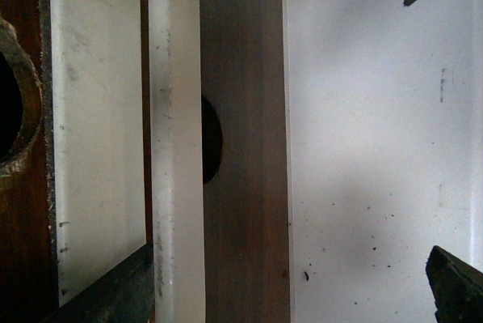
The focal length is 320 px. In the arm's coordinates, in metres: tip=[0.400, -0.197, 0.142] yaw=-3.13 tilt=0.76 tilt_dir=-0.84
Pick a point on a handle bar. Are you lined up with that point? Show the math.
Handle bar: at (174, 162)
Going straight down, the gripper lands at: (372, 237)
Error right in the picture ≈ -0.013 m
Error up in the picture ≈ 0.029 m
Picture right, in the arm's axes = (cos(yaw), sin(yaw)) = (cos(-3.13), sin(-3.13)) = (-1.000, -0.012)
Picture up, in the arm's axes = (-sin(yaw), cos(yaw)) = (0.012, -1.000)
Move = error right × picture right + error up × picture up = -0.013 × (-1.000, -0.012) + 0.029 × (0.012, -1.000) = (0.013, -0.029) m
Goal = tip + move = (0.400, -0.197) + (0.013, -0.029) = (0.413, -0.226) m
Distance to move = √(0.013² + (-0.029)²) = 0.032 m
Lined up (within 0.02 m)? 0.032 ≥ 0.02, so no
